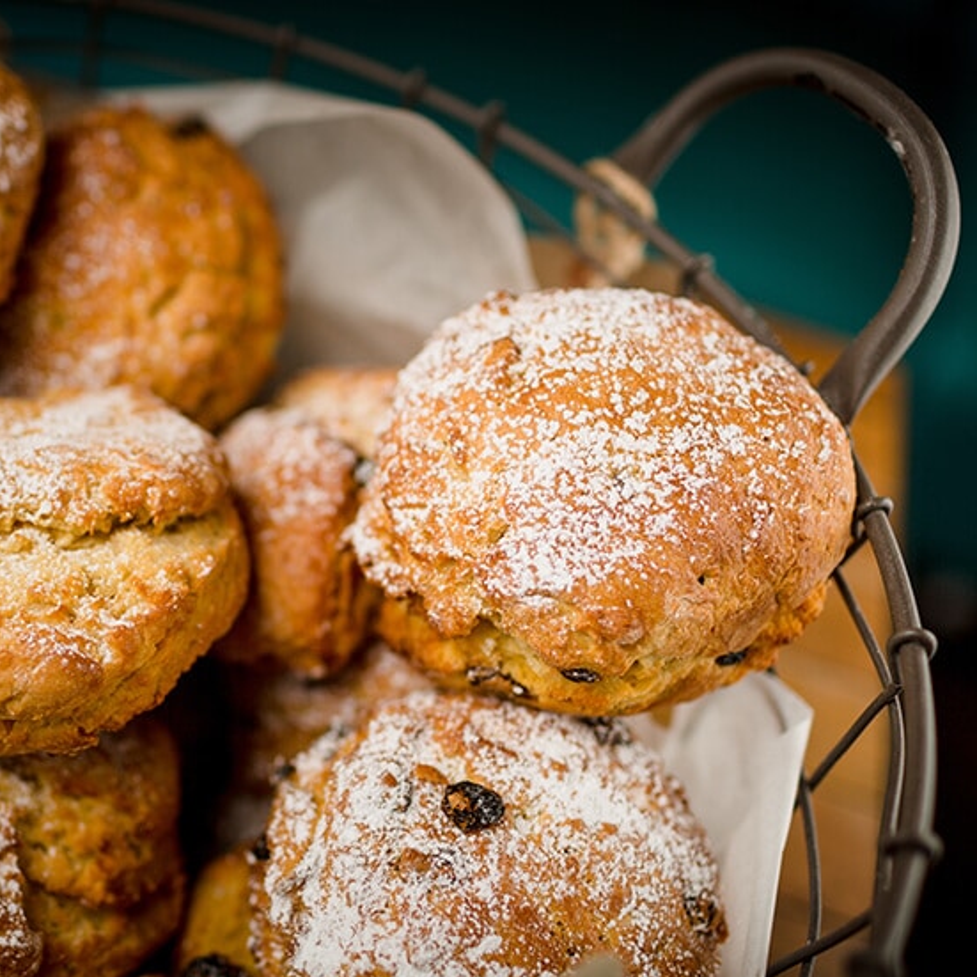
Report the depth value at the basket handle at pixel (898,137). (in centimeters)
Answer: about 26.9 centimeters
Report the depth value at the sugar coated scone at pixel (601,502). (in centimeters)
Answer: about 23.9 centimeters
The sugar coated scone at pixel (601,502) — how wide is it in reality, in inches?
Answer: about 3.3 inches
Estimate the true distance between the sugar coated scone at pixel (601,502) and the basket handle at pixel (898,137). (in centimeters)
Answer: about 9.5 centimeters
